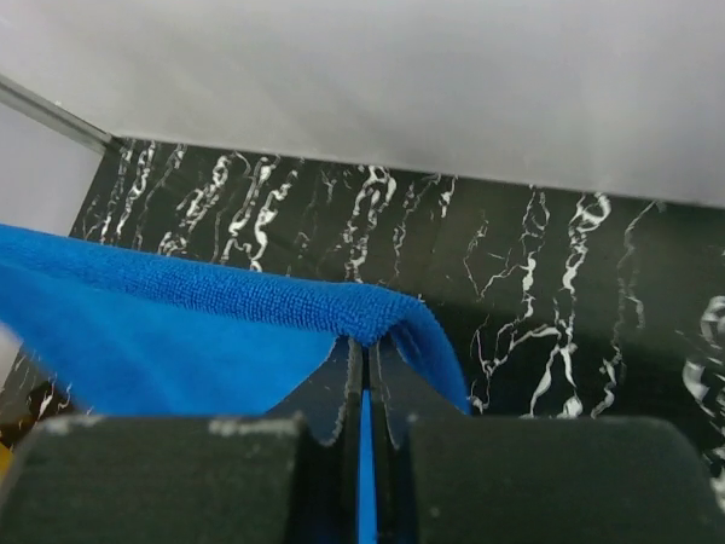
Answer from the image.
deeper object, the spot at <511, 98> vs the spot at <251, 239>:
spot at <251, 239>
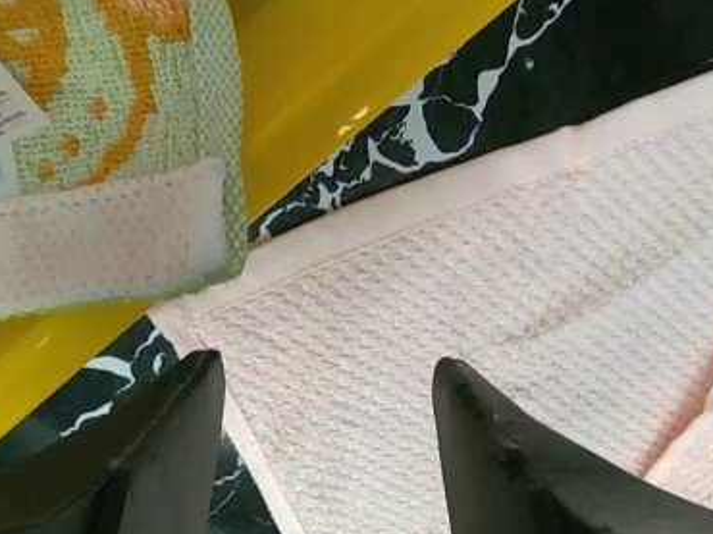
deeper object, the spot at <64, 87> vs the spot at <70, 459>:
spot at <64, 87>
